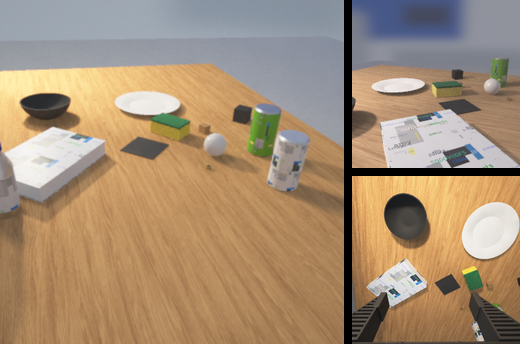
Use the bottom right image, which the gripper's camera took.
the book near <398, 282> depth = 460 millimeters.
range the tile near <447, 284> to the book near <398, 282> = 232 millimeters.
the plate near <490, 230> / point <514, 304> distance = 444 millimeters.
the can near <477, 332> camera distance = 577 millimeters.
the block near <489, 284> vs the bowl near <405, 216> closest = The bowl.
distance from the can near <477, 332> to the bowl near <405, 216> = 678 millimeters.
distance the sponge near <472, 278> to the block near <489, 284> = 103 millimeters.
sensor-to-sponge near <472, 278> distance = 456 millimeters.
